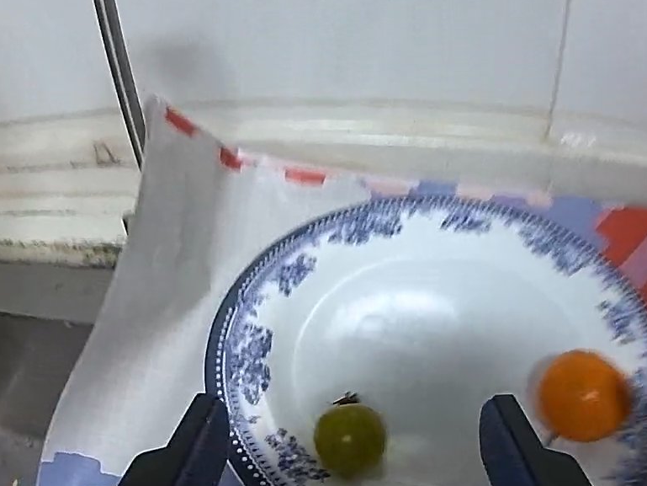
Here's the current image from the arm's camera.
From the camera's view, to reach the orange fruit @ 584,396, which way must the blue-and-white plate @ 277,291 travel horizontally?
Right
Is the width of the small green fruit @ 350,440 larger than 0.65 inches?
Yes
Pretend the robot grabs the small green fruit @ 350,440 and brings it to the orange fruit @ 584,396. Does the gripper carry it left or right in the frame?
Right
I need the image direction: is the small green fruit @ 350,440 up or down from the blue-and-white plate @ 277,291 in this shot?
Down
To put the blue-and-white plate @ 277,291 at the orange fruit @ 584,396, which way in the frame must it move? Answer with up or down.
Down
